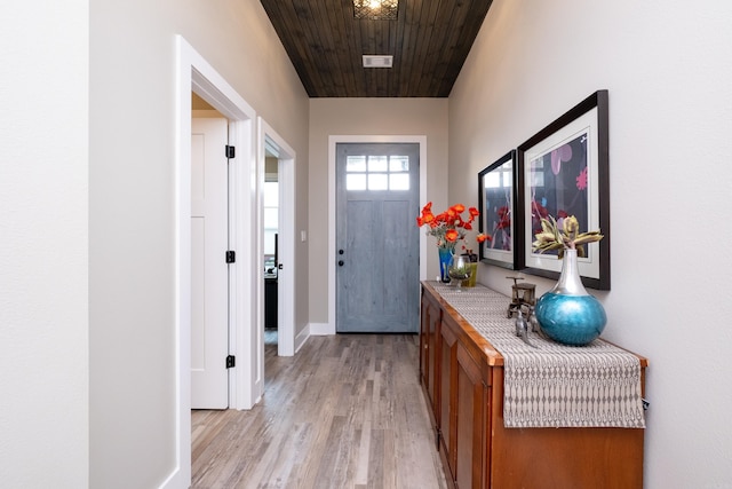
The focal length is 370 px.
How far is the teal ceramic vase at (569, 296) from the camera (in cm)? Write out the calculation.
Edges: (564, 250), (602, 331)
Physical size ~ 26.5 cm
Size in the image = sqrt((602 - 564)**2 + (331 - 250)**2) = 89 px
Depth = focal length * physical size / size in the image = 370 * 26.5 / 89 = 110.2 cm
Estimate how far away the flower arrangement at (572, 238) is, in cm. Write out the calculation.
Edges: (535, 236), (604, 236)
Physical size ~ 21.1 cm
Size in the image = 604 - 535 = 69 px
Depth = focal length * physical size / size in the image = 370 * 21.1 / 69 = 113.1 cm
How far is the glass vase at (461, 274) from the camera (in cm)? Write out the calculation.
Edges: (459, 254), (459, 289)
Physical size ~ 23.1 cm
Size in the image = 289 - 254 = 35 px
Depth = focal length * physical size / size in the image = 370 * 23.1 / 35 = 244.2 cm
